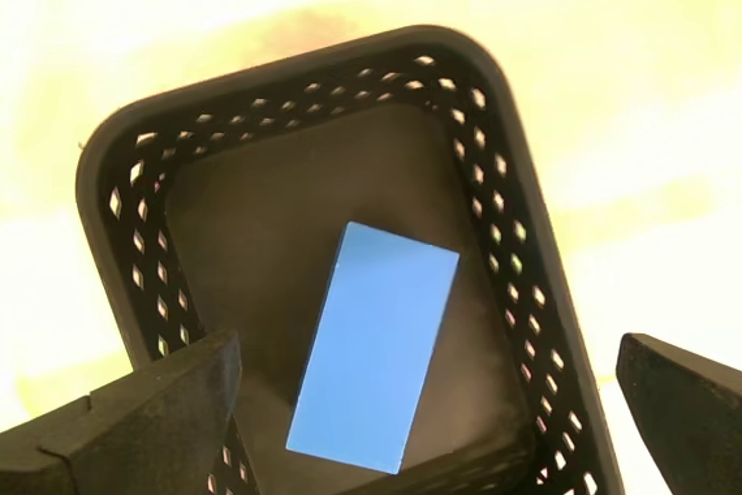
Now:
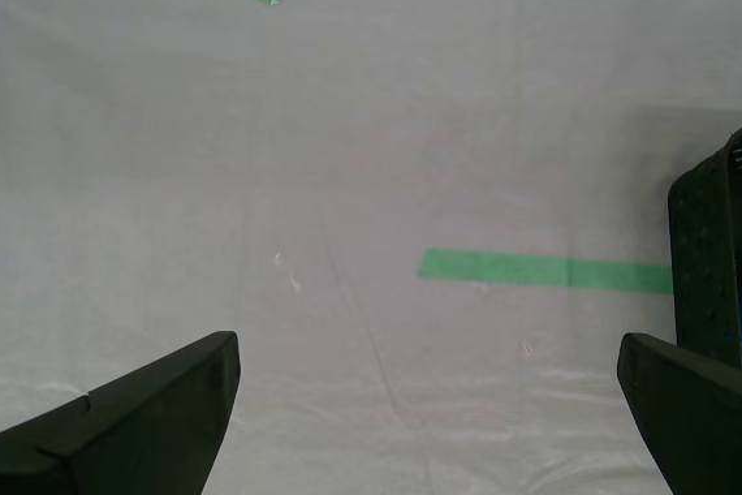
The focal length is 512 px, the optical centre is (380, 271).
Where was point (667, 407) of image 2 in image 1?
on the gripper
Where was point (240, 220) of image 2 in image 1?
out of view
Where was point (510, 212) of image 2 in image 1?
out of view
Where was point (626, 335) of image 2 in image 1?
on the gripper
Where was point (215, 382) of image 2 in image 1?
on the gripper
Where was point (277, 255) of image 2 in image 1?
out of view
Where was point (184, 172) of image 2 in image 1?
out of view
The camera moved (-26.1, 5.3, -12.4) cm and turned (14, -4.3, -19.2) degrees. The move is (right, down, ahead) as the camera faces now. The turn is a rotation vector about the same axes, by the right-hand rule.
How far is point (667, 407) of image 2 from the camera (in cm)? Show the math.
Same point in image 1: it moves with the camera, so can't triangulate
Depth by eye: about 9.0 cm
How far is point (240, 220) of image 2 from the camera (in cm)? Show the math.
Same point in image 1: out of view, so can't triangulate
Depth by eye: about 31.5 cm
